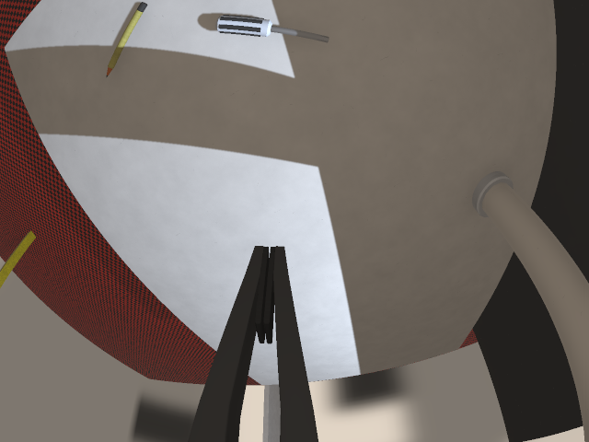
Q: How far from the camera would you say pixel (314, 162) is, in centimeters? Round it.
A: Depth: 35 centimeters.
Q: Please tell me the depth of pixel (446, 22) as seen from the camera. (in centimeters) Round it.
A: 22 centimeters.
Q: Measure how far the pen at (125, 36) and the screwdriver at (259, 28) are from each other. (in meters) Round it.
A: That's roughly 0.17 meters.
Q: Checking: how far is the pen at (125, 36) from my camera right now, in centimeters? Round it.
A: It's about 21 centimeters away.
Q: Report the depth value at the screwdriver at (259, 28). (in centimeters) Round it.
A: I'd estimate 22 centimeters.
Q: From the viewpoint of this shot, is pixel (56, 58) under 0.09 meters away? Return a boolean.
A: False
